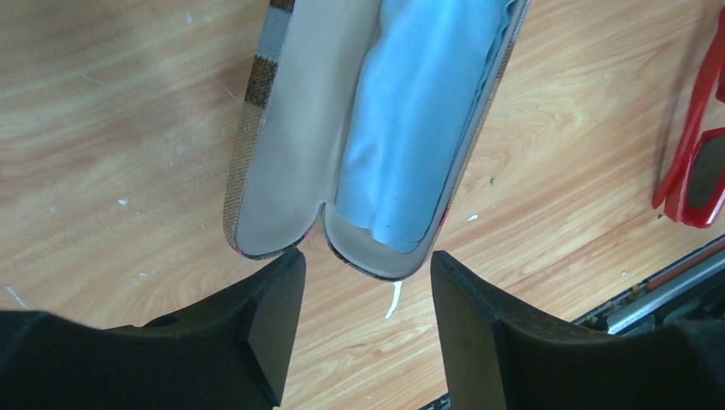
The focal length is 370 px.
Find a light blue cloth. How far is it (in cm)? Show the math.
Location: (429, 60)
Edge pixels: (358, 88), (466, 129)
Apparent size = sqrt((466 - 358)^2 + (129 - 88)^2) = 116 px
Physical size: about 5.3 cm
Depth = focal length * physical size / apparent size = 370 * 5.3 / 116 = 16.9 cm
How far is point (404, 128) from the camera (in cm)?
17.3
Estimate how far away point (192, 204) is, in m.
0.183
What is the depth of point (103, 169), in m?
0.167
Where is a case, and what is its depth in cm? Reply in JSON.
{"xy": [305, 73], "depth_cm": 15.7}
